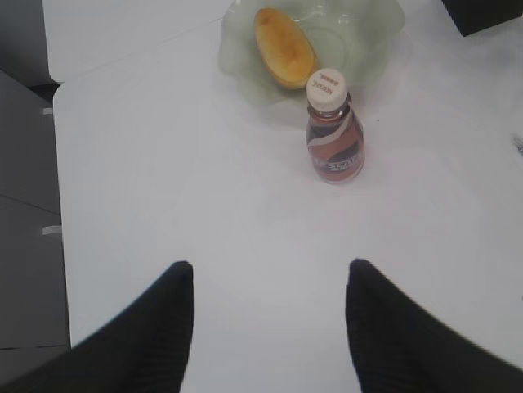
### Given the gripper's current pointing direction, how far ahead of the fingertips is the bread at (288,53)?
15 in.

### lateral offset of the bread at (288,53) from the gripper fingers?
Right: 1 in.

### Determine the vertical component, in the gripper camera image, of the bread at (288,53)'s offset from the gripper's pointing line.
Up: 2 in.

